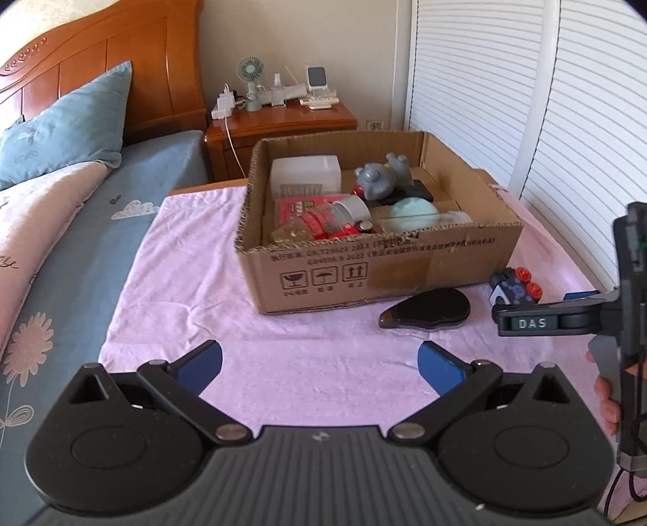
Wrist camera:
Query: If the ratio of the length of the white plastic container seen at (311, 174) to the length of the cardboard box seen at (369, 267) were reported as greater than 1, would that be an error?
A. no
B. yes
Result: B.
Query: Would it be wrong to call the white plastic container seen at (311, 174) the larger one compared with the cardboard box seen at (369, 267)?
A. no
B. yes
Result: B.
